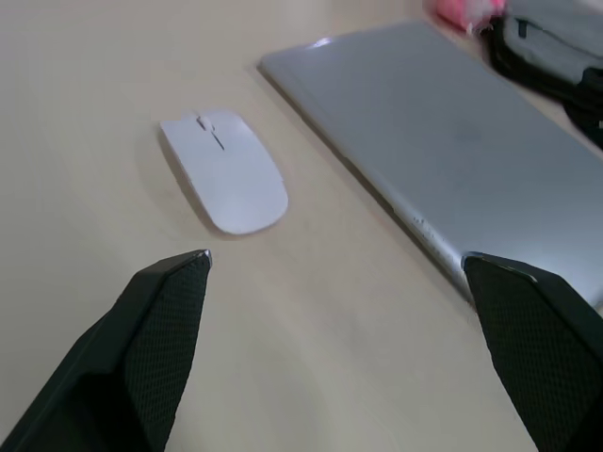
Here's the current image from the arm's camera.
- how far away is the spot at (x=522, y=75) from the camera in this shot
- 41 centimetres.
- which of the spot at (x=298, y=124) and the spot at (x=292, y=338) does the camera see from farther away
- The spot at (x=298, y=124).
- Say which is nearer to the lens: the spot at (x=366, y=285) or the spot at (x=326, y=369).
- The spot at (x=326, y=369).
- What's the distance between the spot at (x=298, y=124) and the spot at (x=292, y=338)?
- 17 centimetres.
- What's the depth of the spot at (x=418, y=311) in this frame?
- 22 centimetres.
- does the camera sit more than 30 centimetres from the spot at (x=277, y=307)
- No.
- Say how far the spot at (x=366, y=285) is from the spot at (x=418, y=311).
- 3 centimetres.
